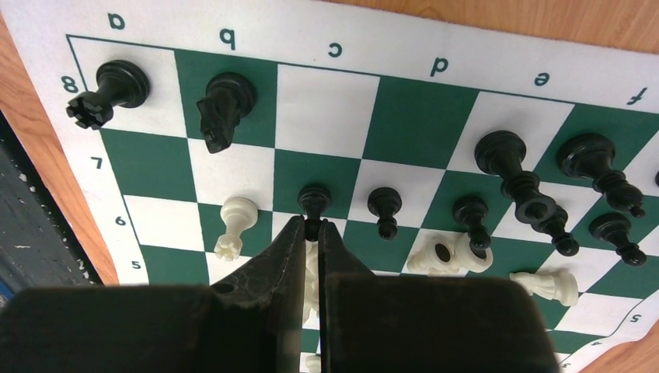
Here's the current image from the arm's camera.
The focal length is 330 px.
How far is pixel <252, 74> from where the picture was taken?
12.2 centimetres
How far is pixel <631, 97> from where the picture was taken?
12.1 centimetres
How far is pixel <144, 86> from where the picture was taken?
12.4 centimetres
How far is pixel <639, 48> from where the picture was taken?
11.2 centimetres
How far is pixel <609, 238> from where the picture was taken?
15.5 centimetres
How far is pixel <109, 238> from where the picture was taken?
18.3 centimetres
